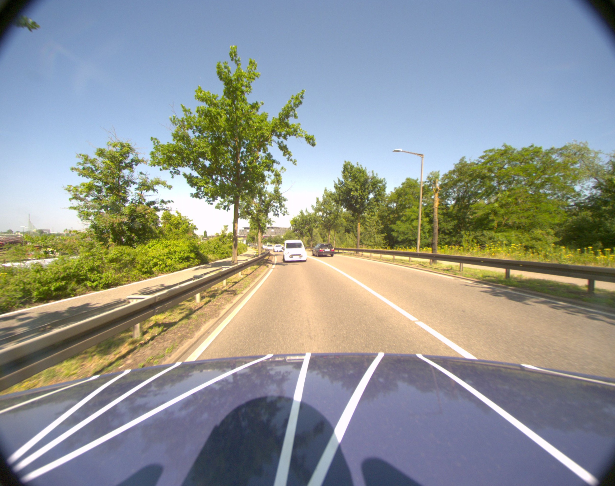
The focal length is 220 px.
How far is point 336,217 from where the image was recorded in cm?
3456

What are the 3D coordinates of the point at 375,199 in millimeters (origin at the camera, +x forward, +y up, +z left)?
(23389, 4908, -7240)

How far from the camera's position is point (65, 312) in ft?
16.5

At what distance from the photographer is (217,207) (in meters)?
19.8

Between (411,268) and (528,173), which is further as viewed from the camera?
(528,173)

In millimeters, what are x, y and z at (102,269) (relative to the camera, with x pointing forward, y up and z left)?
(7376, -831, 7039)

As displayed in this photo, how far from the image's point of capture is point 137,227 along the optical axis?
11.7m

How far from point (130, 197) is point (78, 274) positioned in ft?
19.8

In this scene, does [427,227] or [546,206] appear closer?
[546,206]

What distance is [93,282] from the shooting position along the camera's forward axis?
6375mm

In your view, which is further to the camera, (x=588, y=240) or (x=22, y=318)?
(x=588, y=240)

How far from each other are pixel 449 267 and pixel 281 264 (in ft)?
35.4

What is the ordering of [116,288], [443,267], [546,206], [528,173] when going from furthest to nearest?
[528,173]
[546,206]
[443,267]
[116,288]

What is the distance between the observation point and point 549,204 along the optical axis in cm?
1909

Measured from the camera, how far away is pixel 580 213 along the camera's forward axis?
20124 mm

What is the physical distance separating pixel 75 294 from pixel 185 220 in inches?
480

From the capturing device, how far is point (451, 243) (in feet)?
83.8

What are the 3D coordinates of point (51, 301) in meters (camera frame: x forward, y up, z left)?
(5.29, -1.38, 6.31)

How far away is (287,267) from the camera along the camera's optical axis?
48.1 feet

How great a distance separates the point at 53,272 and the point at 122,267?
1997 mm

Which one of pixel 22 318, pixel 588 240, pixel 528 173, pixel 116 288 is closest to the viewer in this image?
pixel 22 318

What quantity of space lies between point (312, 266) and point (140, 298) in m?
10.0

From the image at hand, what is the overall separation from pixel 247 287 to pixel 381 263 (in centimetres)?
1015
